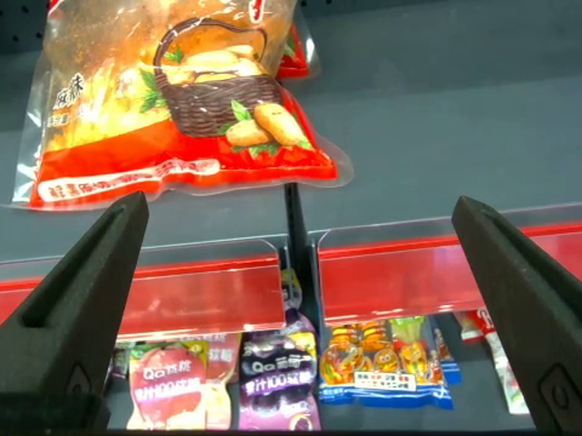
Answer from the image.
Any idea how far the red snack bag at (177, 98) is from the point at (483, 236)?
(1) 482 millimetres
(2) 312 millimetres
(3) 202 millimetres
3

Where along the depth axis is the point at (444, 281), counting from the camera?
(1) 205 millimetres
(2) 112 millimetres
1

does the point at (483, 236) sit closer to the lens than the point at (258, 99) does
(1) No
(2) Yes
2

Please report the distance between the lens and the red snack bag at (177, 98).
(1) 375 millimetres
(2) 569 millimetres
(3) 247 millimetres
3

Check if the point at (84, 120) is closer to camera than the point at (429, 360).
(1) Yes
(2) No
1

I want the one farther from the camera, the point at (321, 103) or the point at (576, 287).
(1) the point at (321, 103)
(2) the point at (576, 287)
1

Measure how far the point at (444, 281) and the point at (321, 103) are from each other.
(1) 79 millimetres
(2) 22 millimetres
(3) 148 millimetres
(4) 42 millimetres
3

